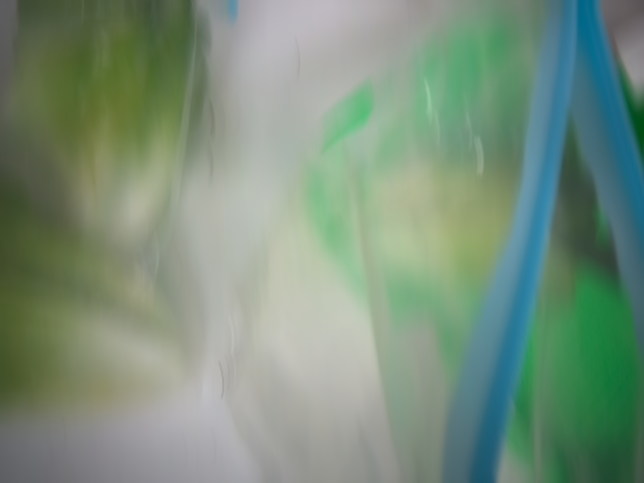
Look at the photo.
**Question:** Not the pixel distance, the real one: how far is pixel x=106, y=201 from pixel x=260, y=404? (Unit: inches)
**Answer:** ~6.4 inches.

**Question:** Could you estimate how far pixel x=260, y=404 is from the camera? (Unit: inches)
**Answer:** ~14.4 inches.

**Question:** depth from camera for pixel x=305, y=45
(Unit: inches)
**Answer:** ~17.9 inches.

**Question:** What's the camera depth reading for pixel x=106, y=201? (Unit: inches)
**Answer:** ~13.6 inches.

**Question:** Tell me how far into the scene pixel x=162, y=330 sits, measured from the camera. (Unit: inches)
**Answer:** ~13.4 inches.

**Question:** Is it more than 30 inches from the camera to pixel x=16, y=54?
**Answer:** Nope.

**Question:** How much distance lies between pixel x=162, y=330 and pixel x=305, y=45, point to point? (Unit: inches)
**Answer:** ~10.3 inches.

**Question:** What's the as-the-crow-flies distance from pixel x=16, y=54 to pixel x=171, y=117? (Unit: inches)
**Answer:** ~3.1 inches.

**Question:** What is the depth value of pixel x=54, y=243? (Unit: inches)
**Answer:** ~12.2 inches.

